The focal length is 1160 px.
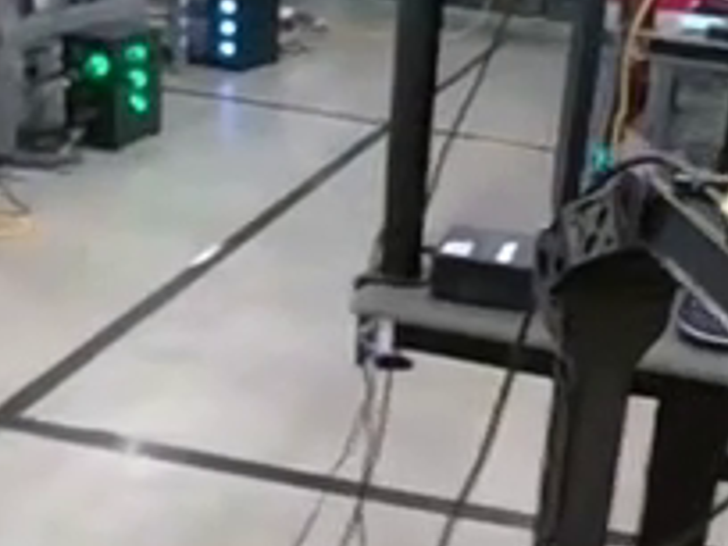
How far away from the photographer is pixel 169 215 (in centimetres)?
465.8

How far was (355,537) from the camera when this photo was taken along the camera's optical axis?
2.641 m

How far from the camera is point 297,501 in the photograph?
2787mm

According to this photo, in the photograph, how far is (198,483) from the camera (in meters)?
2.833

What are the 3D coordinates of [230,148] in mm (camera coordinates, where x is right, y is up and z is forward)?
(-587, 559, 5593)

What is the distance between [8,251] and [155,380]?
1096mm

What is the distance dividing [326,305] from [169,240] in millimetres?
779

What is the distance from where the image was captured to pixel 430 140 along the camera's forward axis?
128.5 centimetres

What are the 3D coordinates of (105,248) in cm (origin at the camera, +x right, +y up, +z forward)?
(-88.1, 7.3, 427.7)

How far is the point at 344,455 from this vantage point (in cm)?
300.0

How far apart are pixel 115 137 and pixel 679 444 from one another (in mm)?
4502

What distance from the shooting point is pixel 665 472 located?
1244 mm

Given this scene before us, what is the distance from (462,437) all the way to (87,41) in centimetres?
314.7

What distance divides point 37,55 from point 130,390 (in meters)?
2.608

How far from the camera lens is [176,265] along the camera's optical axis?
13.702 ft

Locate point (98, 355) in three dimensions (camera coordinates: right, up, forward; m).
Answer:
(-0.741, -0.245, 3.461)

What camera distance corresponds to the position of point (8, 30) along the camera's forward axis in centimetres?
517.0

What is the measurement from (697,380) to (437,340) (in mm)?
296
